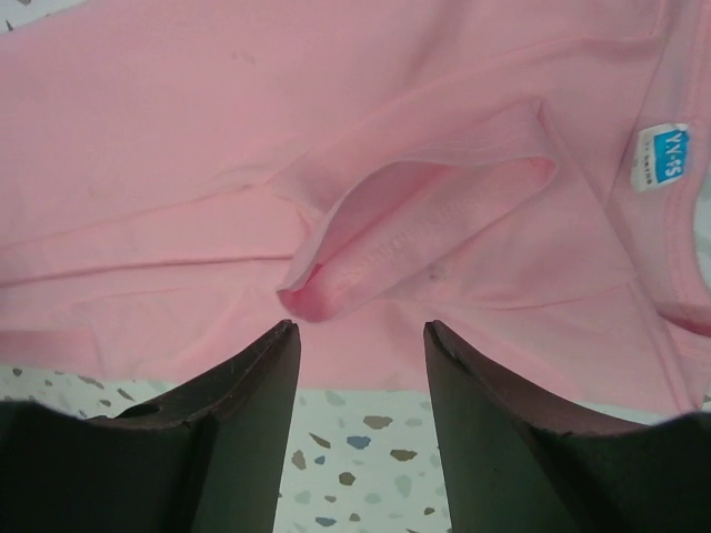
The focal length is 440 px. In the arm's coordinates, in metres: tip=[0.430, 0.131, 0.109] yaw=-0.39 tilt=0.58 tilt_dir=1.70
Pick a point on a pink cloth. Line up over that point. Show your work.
Pink cloth: pixel (373, 169)
Going straight down, the gripper lands at: (415, 246)
Offset right in the picture ≈ -0.025 m
Offset up in the picture ≈ 0.039 m
Picture right, in the arm's axes = (cos(yaw), sin(yaw)) = (cos(-0.39), sin(-0.39)) = (0.925, -0.380)
Picture up, in the arm's axes = (-sin(yaw), cos(yaw)) = (0.380, 0.925)
Move = offset right * picture right + offset up * picture up = -0.025 * (0.925, -0.380) + 0.039 * (0.380, 0.925) = (-0.008, 0.046) m
Target = tip + move = (0.430, 0.131) + (-0.008, 0.046) = (0.422, 0.177) m
Length of the move = sqrt((-0.008)^2 + 0.046^2) = 0.047 m
Lined up to begin with (within 0.02 m)? 0.047 >= 0.02, so no
